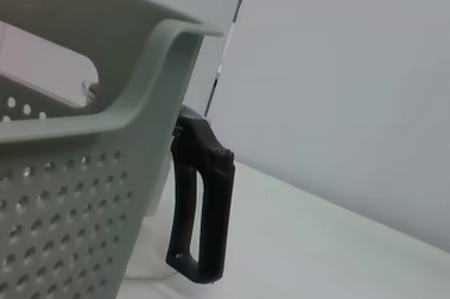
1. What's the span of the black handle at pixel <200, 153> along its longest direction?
11.0 centimetres
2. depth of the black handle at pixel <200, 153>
47.0 centimetres
